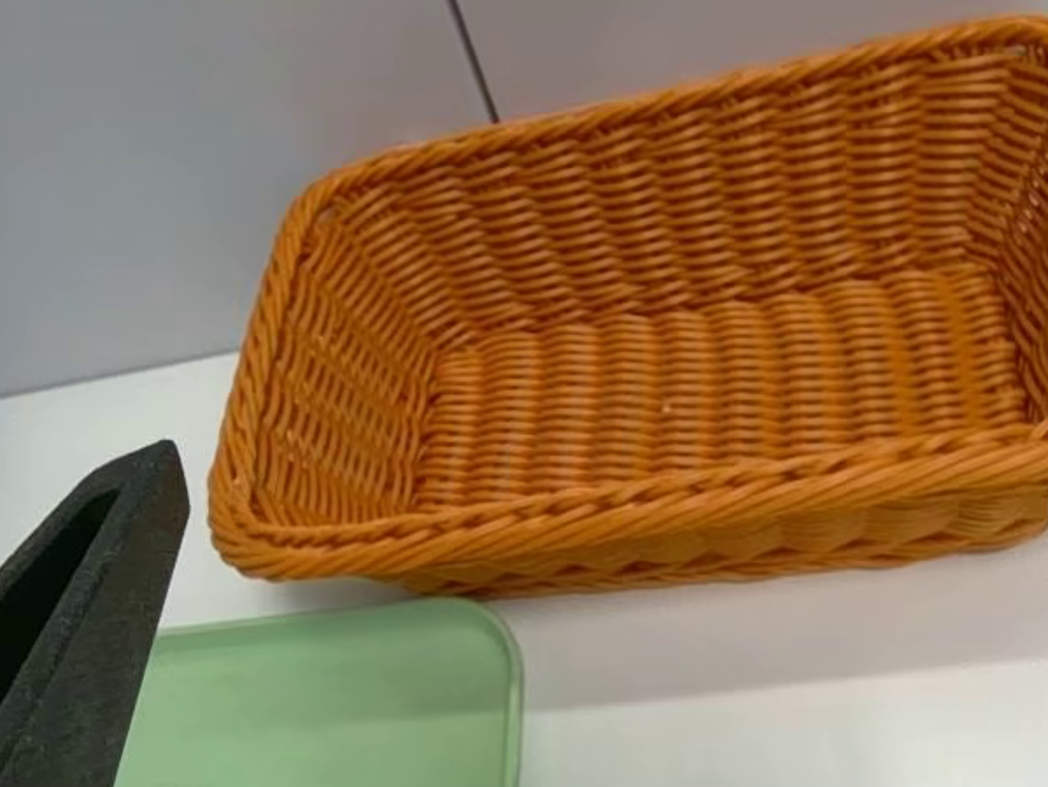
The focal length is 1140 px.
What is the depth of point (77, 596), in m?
0.093
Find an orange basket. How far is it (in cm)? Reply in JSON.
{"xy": [700, 332], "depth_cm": 45.7}
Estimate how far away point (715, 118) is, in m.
0.420
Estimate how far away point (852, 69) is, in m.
0.403
